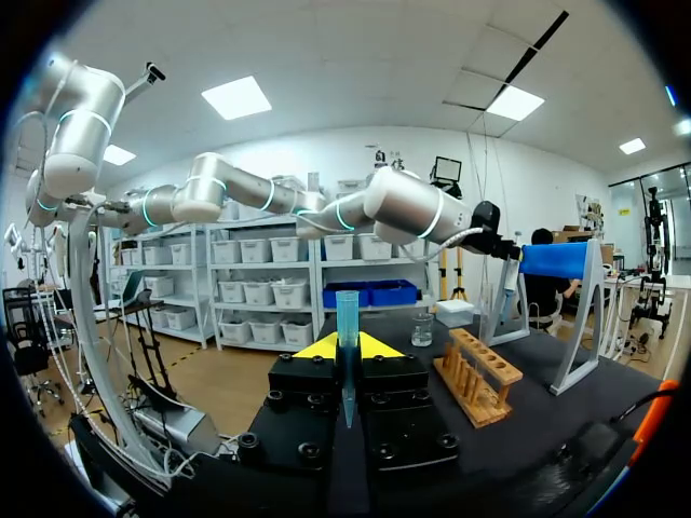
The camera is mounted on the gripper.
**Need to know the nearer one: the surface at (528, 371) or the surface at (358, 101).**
surface at (528, 371)

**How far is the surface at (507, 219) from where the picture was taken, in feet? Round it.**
8

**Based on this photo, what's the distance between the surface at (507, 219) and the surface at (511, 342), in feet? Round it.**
9

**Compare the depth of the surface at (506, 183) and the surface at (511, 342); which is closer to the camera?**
surface at (511, 342)

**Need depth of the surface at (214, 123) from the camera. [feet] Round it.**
7

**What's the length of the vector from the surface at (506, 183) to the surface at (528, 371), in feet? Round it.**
10

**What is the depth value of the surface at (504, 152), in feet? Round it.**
8

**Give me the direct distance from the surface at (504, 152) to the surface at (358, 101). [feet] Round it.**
7

